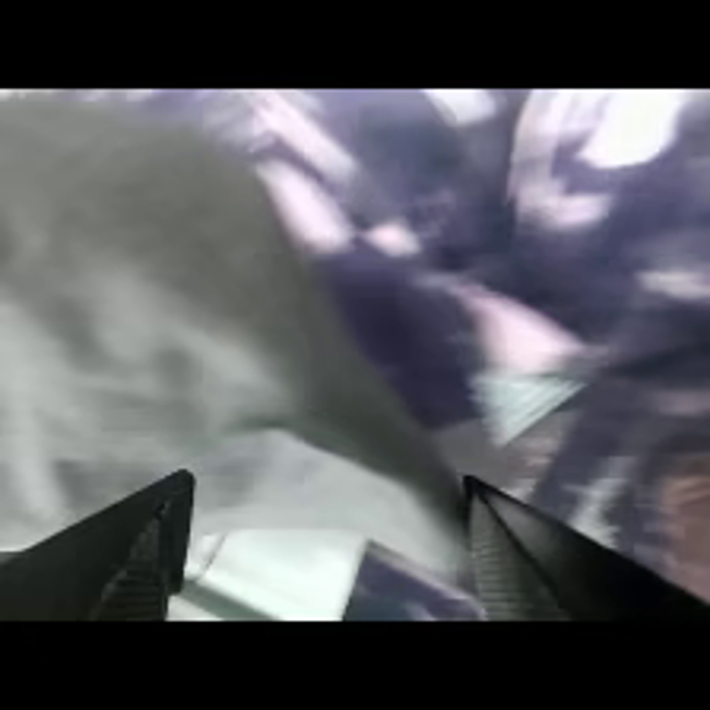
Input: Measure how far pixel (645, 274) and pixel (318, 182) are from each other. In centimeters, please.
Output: 7.1 cm.
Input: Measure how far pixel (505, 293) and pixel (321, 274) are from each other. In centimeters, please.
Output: 4.7 cm.
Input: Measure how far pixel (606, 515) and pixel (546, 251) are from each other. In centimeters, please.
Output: 7.0 cm.
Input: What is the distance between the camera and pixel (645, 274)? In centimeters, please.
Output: 13.0 cm.
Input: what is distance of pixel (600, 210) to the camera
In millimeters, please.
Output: 128 mm.
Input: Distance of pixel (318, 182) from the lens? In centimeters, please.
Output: 16.2 cm.
